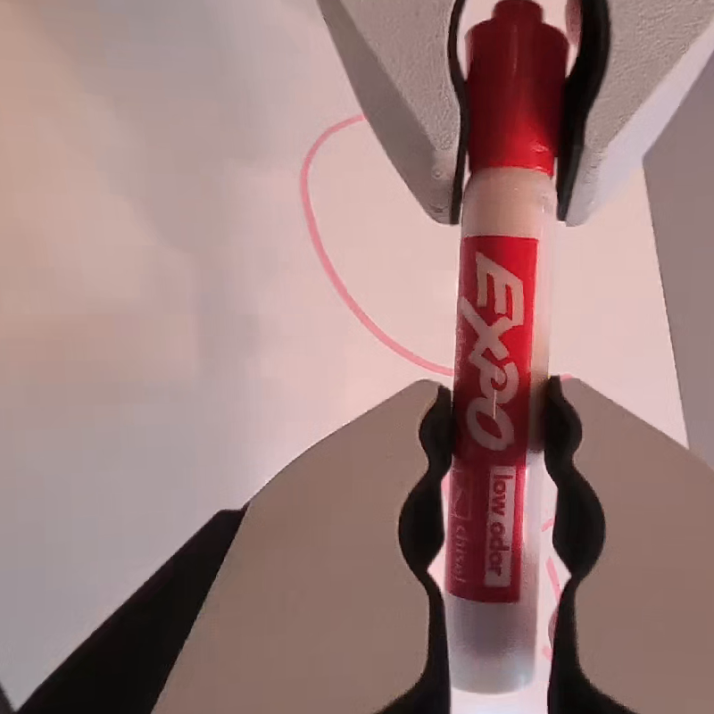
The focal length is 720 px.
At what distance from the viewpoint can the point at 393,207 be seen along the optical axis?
0.636 feet

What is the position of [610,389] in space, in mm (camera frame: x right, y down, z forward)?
(90, 12, 243)

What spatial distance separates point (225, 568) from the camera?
0.291ft

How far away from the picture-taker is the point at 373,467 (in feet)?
0.341

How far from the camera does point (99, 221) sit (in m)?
0.157

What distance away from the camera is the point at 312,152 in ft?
0.598

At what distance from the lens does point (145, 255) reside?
16.1cm

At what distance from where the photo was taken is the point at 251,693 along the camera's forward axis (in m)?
0.071

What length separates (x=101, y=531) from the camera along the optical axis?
0.153m

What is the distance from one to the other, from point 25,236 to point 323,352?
0.209ft

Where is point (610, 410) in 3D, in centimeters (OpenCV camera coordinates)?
(4.1, 0.9, 11.0)

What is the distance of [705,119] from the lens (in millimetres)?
280

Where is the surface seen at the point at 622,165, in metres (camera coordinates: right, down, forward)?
(0.048, -0.034, 0.127)
